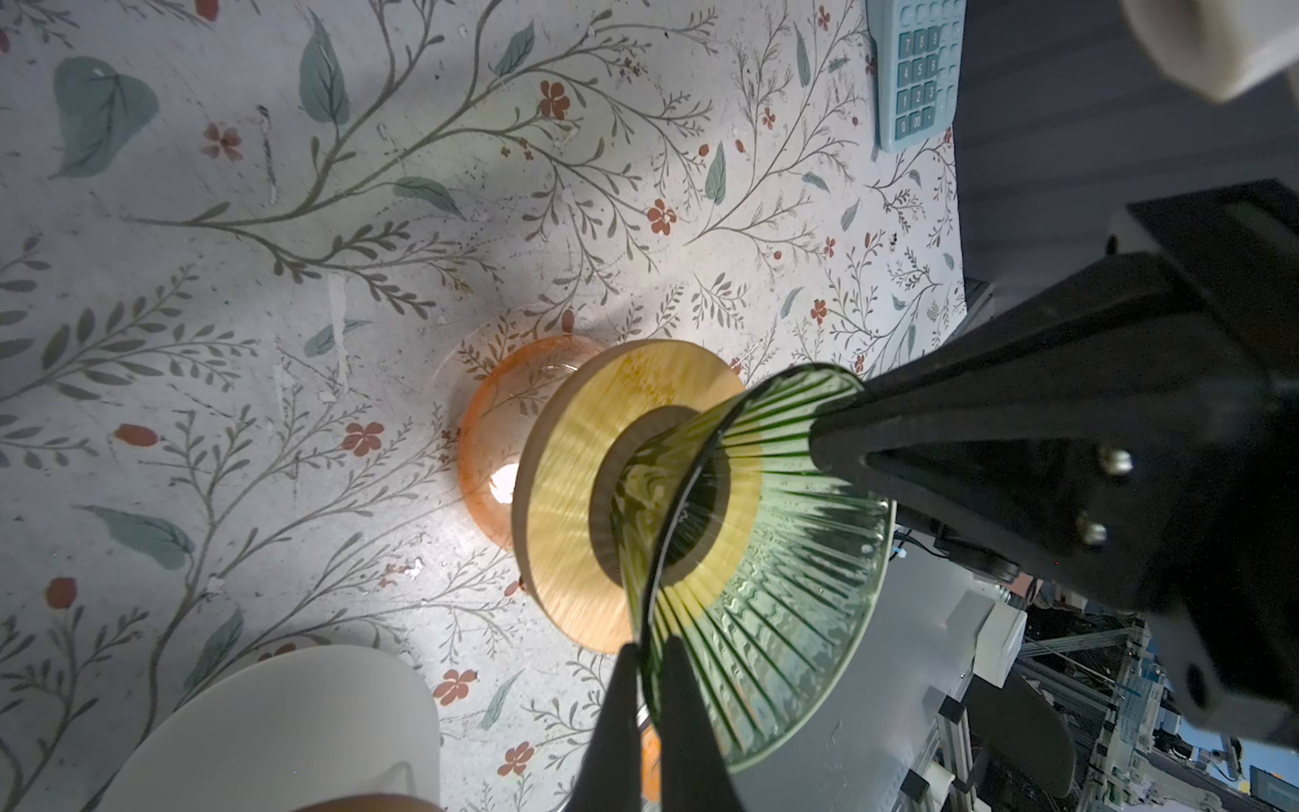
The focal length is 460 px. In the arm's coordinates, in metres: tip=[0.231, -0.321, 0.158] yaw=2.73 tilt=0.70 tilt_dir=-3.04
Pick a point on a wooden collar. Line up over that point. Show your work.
Wooden collar: at (562, 506)
Going straight down, the gripper lands at: (547, 575)
Error right in the image ~ 0.005 m
Error up in the image ~ 0.019 m
Image right, in the arm's axes = (cos(yaw), sin(yaw)) = (cos(2.73), sin(2.73)) = (-0.916, 0.400)
Image up, in the arm's axes = (-sin(yaw), cos(yaw)) = (-0.400, -0.916)
Move = error right * image right + error up * image up = 0.005 * (-0.916, 0.400) + 0.019 * (-0.400, -0.916) = (-0.012, -0.015) m
Goal = tip + move = (0.231, -0.321) + (-0.012, -0.015) = (0.219, -0.336) m
Length of the move = sqrt((-0.012)**2 + (-0.015)**2) = 0.019 m
Already lined up (within 0.02 m)? 0.019 < 0.02, so yes
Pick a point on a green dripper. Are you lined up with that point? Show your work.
Green dripper: at (759, 562)
Going straight down, the gripper lands at: (547, 575)
Error right in the image ~ 0.070 m
Error up in the image ~ -0.009 m (measured in the arm's xy plane; from this camera angle, the point appears above the landing spot)
Image right, in the arm's axes = (cos(yaw), sin(yaw)) = (cos(2.73), sin(2.73)) = (-0.916, 0.400)
Image up, in the arm's axes = (-sin(yaw), cos(yaw)) = (-0.400, -0.916)
Move = error right * image right + error up * image up = 0.070 * (-0.916, 0.400) + (-0.009) * (-0.400, -0.916) = (-0.061, 0.036) m
Goal = tip + move = (0.231, -0.321) + (-0.061, 0.036) = (0.170, -0.285) m
Length of the move = sqrt((-0.061)**2 + 0.036**2) = 0.071 m
Lined up (within 0.02 m)? 0.071 >= 0.02, so no
